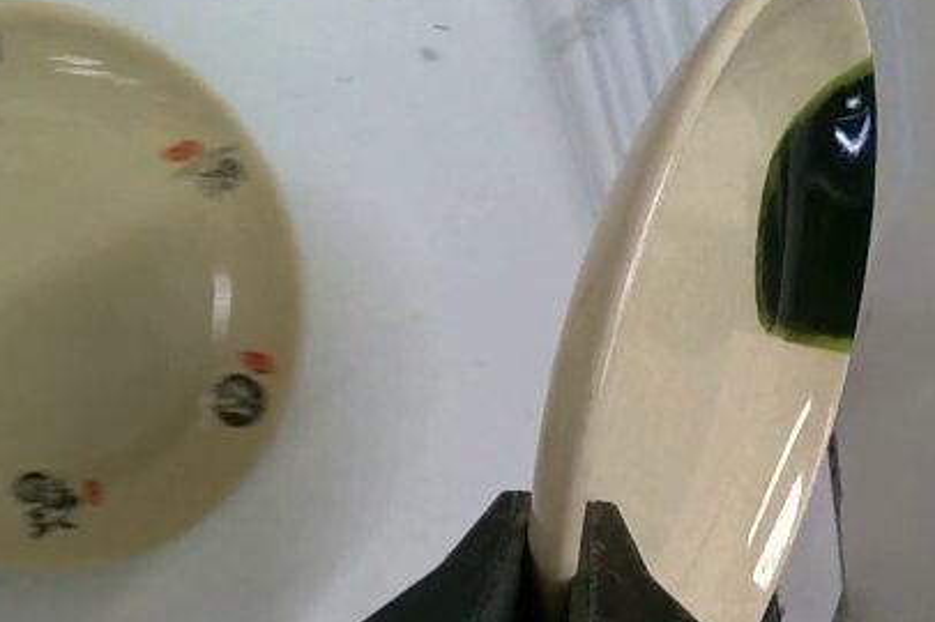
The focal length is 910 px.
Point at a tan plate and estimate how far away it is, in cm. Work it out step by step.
Location: (88, 282)
Edges: (85, 14), (85, 563)
Size in the image = 563 - 14 = 549 px
Physical size ≈ 15.2 cm
Distance = focal length * physical size / size in the image = 910 * 15.2 / 549 = 25.2 cm
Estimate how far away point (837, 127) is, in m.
0.186
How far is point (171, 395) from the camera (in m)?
0.288
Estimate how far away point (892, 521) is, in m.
0.984
